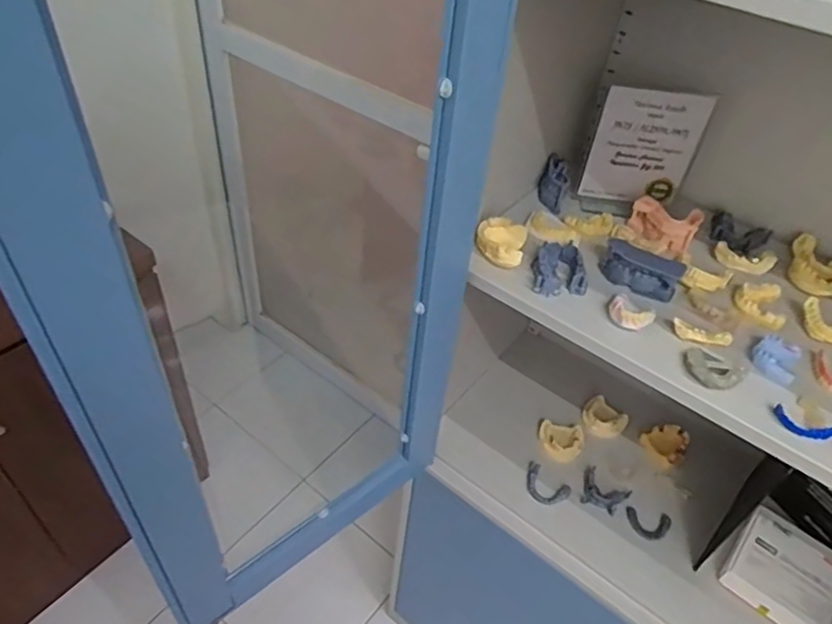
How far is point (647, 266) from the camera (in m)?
0.739
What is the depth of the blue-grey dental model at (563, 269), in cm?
75.6
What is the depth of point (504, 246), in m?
0.760
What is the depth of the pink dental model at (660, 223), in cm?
81.8
